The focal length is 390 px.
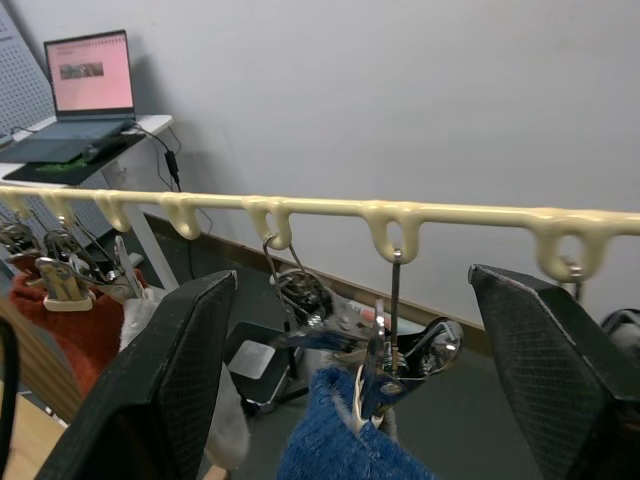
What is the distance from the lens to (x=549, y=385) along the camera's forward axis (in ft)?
0.229

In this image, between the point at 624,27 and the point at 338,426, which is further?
the point at 624,27

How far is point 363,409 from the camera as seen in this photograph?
0.123 metres

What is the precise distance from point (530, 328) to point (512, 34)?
27.40 inches

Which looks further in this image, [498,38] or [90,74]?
[90,74]

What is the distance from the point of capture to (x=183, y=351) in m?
0.069

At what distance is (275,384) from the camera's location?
3.222 ft

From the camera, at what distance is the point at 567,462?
0.066 metres

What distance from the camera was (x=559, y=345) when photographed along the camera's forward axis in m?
0.069

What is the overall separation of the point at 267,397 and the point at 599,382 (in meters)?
0.986

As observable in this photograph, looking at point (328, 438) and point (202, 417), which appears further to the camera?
point (328, 438)

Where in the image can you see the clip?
[400, 365]

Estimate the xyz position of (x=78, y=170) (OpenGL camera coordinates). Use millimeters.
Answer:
(-566, 162, -888)

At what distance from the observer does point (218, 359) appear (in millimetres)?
90

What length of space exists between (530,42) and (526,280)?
0.681 m

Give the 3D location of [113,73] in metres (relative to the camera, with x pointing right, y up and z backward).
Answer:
(-0.574, 0.457, -1.049)

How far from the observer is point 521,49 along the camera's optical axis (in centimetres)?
62.3

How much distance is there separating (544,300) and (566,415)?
2.1 centimetres
